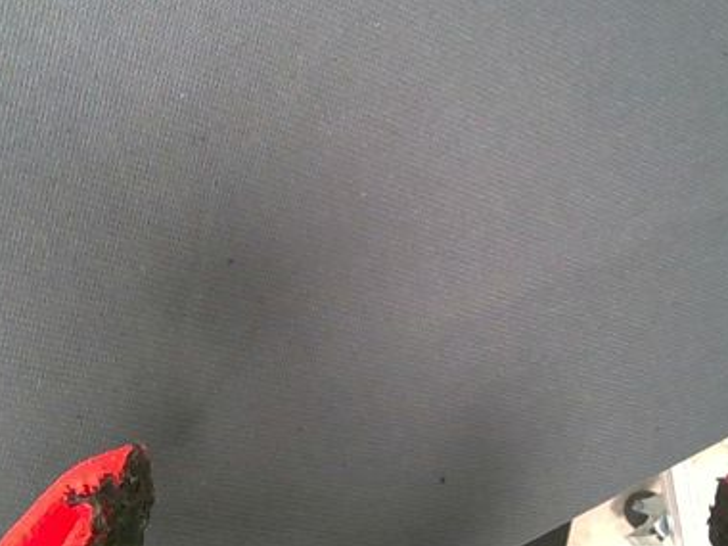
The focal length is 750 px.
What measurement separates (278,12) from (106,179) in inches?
1.73

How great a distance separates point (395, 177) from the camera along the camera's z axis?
0.153 metres

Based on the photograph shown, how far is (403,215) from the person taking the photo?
0.155 metres

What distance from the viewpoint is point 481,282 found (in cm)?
16.4

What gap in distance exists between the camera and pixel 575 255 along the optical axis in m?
0.171

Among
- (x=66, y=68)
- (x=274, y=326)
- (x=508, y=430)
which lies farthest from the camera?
(x=508, y=430)

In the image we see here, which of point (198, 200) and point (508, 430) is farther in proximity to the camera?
point (508, 430)

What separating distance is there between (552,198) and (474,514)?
0.076m

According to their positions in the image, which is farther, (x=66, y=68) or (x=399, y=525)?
(x=399, y=525)

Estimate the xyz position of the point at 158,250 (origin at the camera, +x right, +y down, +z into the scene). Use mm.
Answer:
(-38, -4, 139)

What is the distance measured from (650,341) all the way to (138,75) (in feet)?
0.432

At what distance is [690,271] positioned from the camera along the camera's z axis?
7.22 inches

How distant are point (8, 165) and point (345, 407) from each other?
8.0cm

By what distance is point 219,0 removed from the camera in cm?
13.6

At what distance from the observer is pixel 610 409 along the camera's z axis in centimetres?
18.2

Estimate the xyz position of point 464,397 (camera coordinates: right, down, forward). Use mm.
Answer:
(23, 28, 167)

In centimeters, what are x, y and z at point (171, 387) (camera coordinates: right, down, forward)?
(-3.8, 2.2, 14.4)

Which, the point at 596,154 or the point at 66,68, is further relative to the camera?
the point at 596,154

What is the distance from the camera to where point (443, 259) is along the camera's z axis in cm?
16.0

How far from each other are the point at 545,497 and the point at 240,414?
80 mm

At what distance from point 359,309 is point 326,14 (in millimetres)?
58

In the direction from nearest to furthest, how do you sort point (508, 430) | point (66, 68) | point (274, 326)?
point (66, 68), point (274, 326), point (508, 430)

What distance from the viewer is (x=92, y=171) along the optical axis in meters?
0.133
